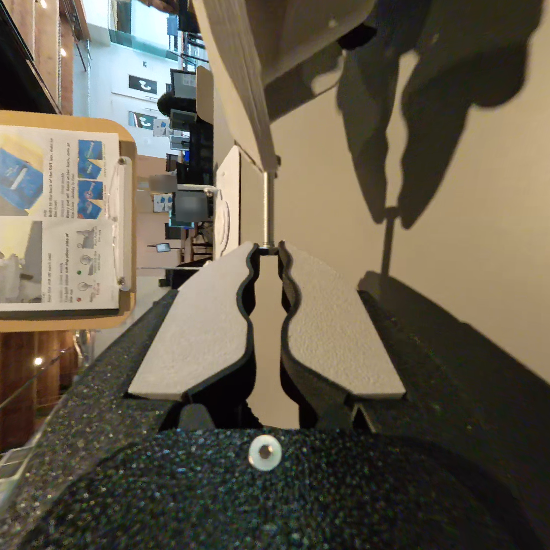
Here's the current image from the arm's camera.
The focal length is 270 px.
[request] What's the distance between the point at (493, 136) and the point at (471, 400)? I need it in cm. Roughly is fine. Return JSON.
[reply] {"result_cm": 10}
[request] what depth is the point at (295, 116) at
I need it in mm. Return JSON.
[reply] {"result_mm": 238}
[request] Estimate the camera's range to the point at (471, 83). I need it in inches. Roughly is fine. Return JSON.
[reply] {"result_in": 4}
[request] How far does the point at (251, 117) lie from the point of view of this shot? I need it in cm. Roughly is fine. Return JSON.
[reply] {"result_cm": 10}
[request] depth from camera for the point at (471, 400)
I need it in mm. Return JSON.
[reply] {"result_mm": 110}
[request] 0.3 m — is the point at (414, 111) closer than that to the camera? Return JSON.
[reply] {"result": true}
